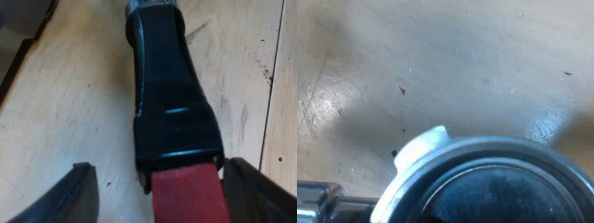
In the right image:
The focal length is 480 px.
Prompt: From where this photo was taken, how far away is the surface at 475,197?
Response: approx. 119 millimetres

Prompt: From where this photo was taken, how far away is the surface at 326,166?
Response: approx. 318 millimetres

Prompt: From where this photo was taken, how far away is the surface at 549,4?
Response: approx. 269 millimetres

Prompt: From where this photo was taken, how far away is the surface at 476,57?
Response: approx. 284 millimetres

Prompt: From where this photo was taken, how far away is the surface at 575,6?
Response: approx. 264 millimetres

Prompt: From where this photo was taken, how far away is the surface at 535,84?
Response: approx. 271 millimetres

